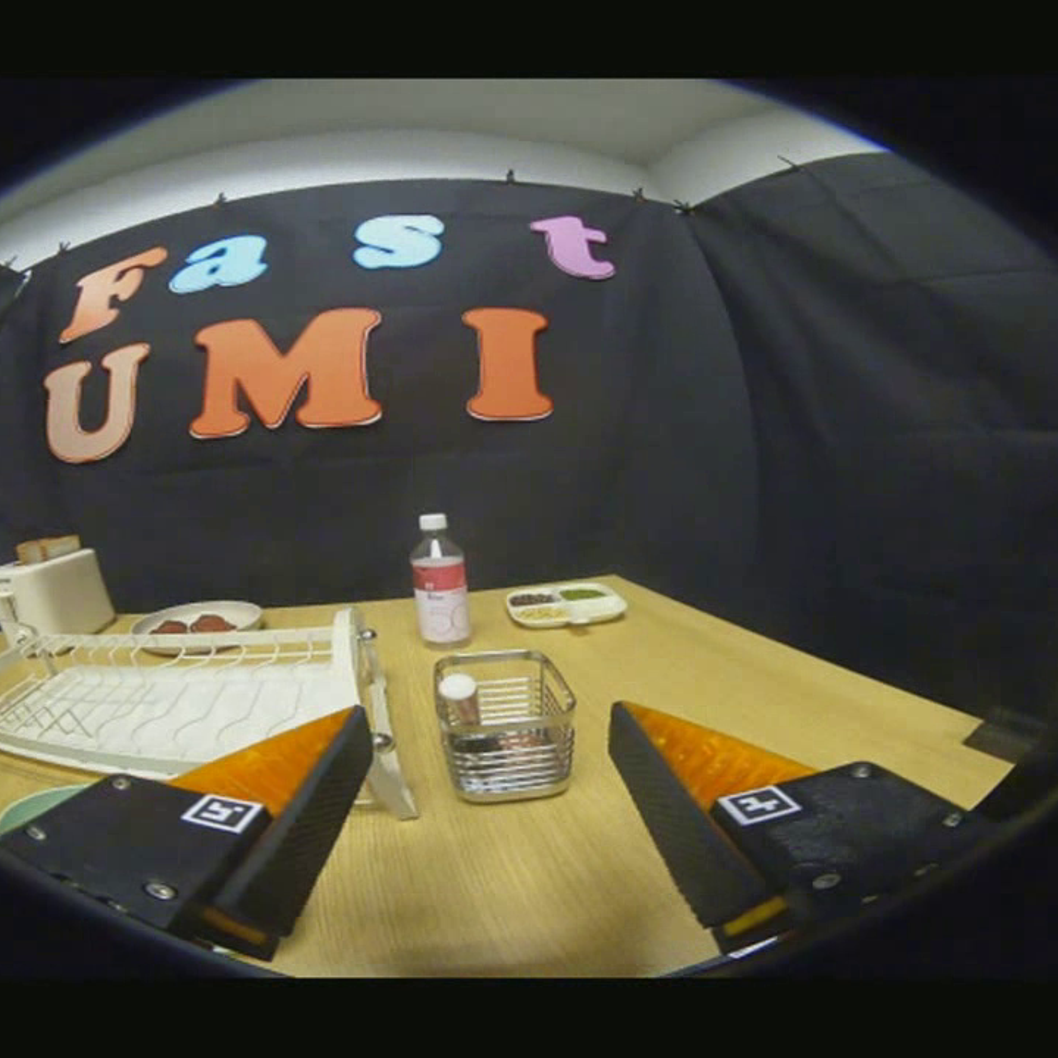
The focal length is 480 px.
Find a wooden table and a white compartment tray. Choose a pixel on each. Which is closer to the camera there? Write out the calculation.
Wooden table: pixel (534, 882), depth ≈ 18.2 cm
White compartment tray: pixel (566, 603), depth ≈ 66.0 cm
Compare the depths: 18.2 < 66.0
Closer: wooden table
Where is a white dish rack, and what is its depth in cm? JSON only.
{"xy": [152, 706], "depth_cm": 36.8}
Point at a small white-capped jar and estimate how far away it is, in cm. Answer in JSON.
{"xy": [460, 698], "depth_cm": 23.5}
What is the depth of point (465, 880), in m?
0.187
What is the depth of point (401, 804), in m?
0.240
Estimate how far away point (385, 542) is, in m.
0.798
